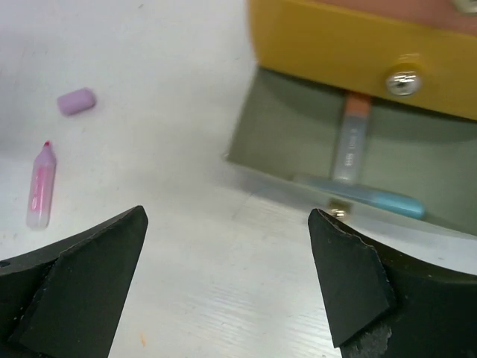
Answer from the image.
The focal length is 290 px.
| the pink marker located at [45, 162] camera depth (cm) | 35 |
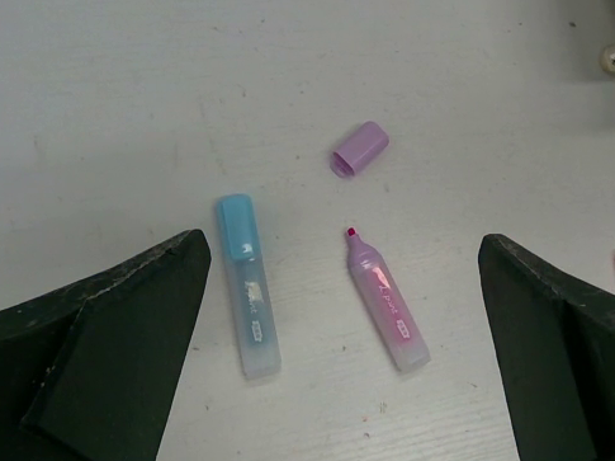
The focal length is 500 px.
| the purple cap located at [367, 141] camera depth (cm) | 36 |
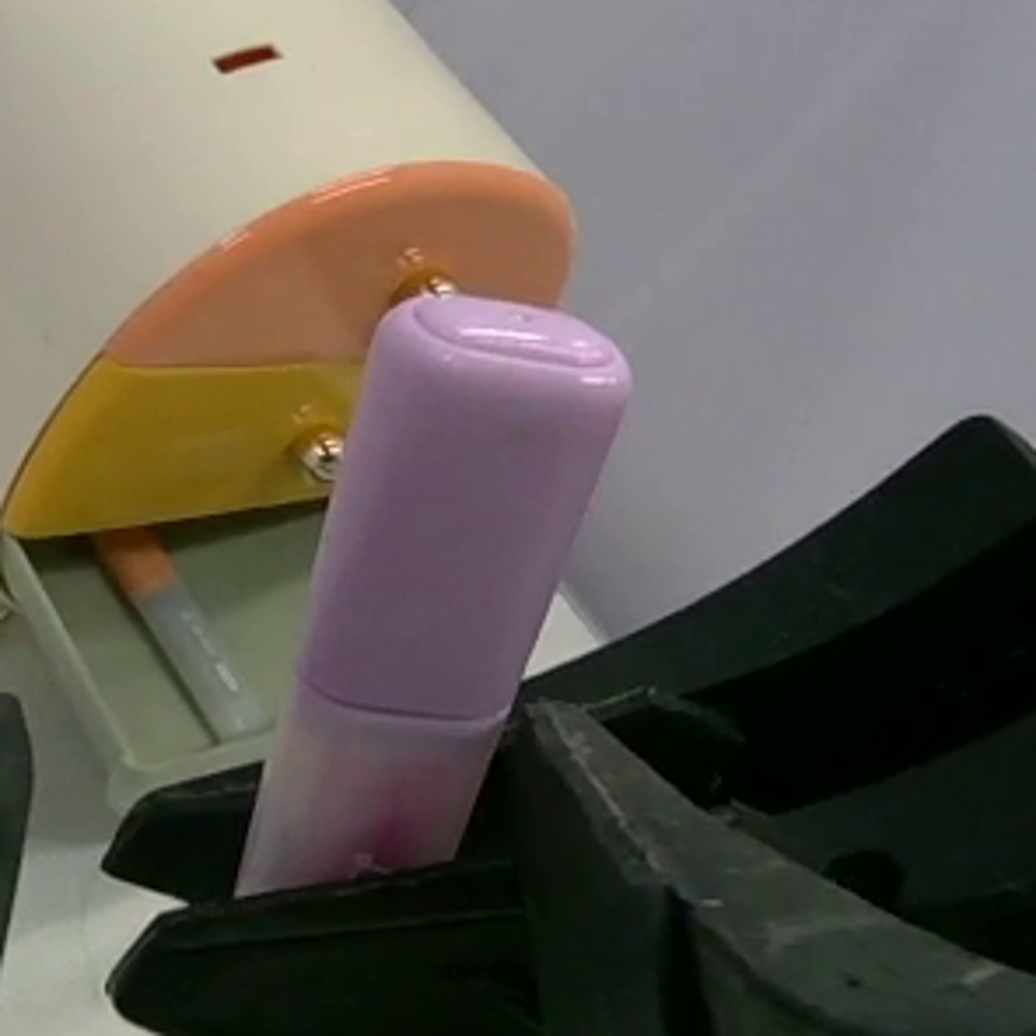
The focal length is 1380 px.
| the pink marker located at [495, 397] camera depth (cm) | 12 |
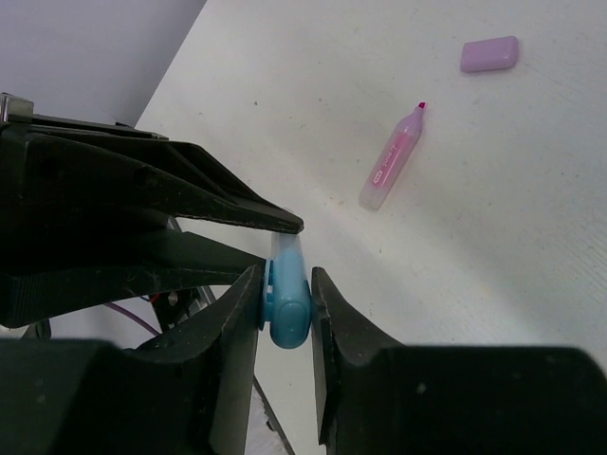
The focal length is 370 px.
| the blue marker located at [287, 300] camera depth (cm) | 12 |
